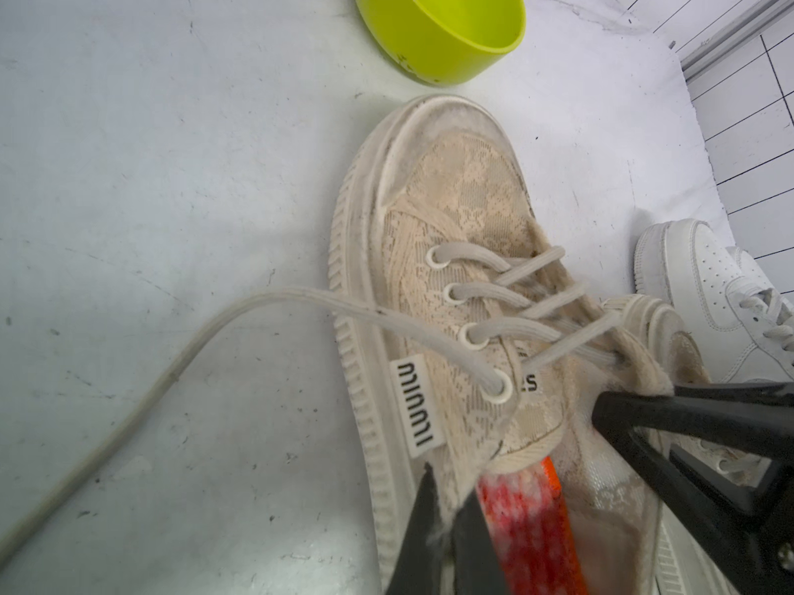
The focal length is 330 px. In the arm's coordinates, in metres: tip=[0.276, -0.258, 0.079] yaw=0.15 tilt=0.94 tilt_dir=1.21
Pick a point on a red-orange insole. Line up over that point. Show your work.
Red-orange insole: pixel (515, 525)
Spot straight below the gripper: (438, 487)
Gap right in the image ≈ 0.033 m
Gap up in the image ≈ -0.014 m
Image right, in the arm's axes = (cos(yaw), sin(yaw)) = (cos(0.15), sin(0.15)) = (0.989, 0.149)
Image up, in the arm's axes = (-sin(yaw), cos(yaw)) = (-0.149, 0.989)
Move = gap right × image right + gap up × image up = 0.033 × (0.989, 0.149) + (-0.014) × (-0.149, 0.989) = (0.035, -0.009) m
Target = tip + move = (0.276, -0.258) + (0.035, -0.009) = (0.311, -0.267) m
Distance to move = √(0.035² + (-0.009)²) = 0.036 m
Lined up already (within 0.02 m)? 0.036 ≥ 0.02, so no
